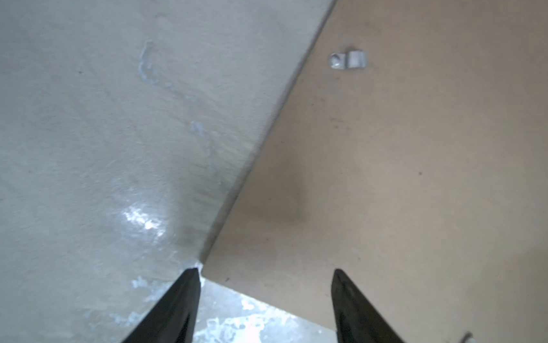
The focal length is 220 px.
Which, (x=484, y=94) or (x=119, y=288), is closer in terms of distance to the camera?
(x=119, y=288)

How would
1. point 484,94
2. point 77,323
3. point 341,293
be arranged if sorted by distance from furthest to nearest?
point 484,94 → point 77,323 → point 341,293

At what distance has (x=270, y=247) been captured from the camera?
125 millimetres

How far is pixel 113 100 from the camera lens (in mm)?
96

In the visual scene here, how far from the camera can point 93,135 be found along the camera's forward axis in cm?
9.6

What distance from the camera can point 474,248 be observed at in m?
0.16

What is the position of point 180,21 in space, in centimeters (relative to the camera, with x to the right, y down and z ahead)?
(-4.5, -6.8, 9.8)

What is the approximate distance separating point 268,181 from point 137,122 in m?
0.07

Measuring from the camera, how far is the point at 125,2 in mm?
91

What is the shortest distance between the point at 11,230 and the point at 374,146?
187mm

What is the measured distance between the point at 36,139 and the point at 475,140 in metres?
0.24

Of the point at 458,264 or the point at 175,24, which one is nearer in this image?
the point at 175,24

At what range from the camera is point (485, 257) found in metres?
0.16

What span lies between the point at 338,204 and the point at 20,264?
0.16 metres

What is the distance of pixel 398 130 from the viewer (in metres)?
0.13

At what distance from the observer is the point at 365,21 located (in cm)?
11.9

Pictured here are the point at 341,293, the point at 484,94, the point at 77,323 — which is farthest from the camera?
the point at 484,94

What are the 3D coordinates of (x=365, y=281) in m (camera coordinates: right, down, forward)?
(0.057, 0.064, 0.142)

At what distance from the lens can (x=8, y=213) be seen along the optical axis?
93 millimetres

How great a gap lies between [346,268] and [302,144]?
77mm

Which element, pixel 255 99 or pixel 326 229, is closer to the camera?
pixel 255 99

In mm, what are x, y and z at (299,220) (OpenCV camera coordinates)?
(14, 26, 126)

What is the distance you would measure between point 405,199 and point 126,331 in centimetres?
17.2
